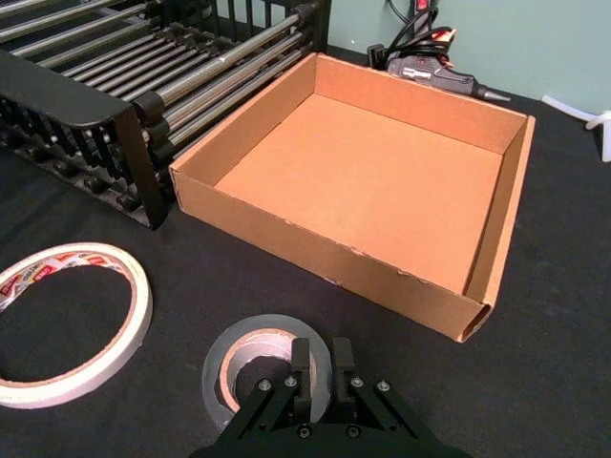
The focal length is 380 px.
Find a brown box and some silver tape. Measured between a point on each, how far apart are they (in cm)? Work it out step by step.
Brown box: pixel (496, 228), depth ≈ 23.1 cm
Silver tape: pixel (261, 354), depth ≈ 19.3 cm
Gap in the image plane ≈ 15.5 cm
Depth gap = 23.1 - 19.3 = 3.8 cm
Total distance = √(gap in the image plane² + depth gap²) = √(15.5² + 3.8²) = 16.0 cm
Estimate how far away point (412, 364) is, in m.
0.200
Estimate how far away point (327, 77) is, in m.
0.360
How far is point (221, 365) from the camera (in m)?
0.181
